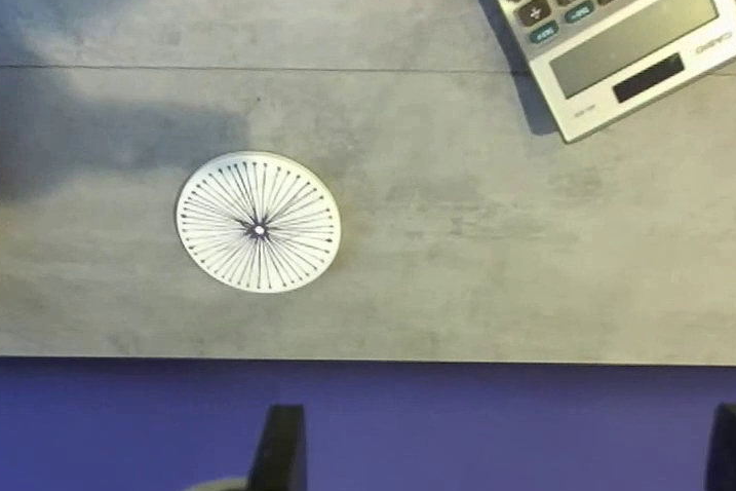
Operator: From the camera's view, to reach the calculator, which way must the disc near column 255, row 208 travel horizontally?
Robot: right
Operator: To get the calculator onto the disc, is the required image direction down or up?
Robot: down
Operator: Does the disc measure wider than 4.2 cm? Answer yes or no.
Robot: yes
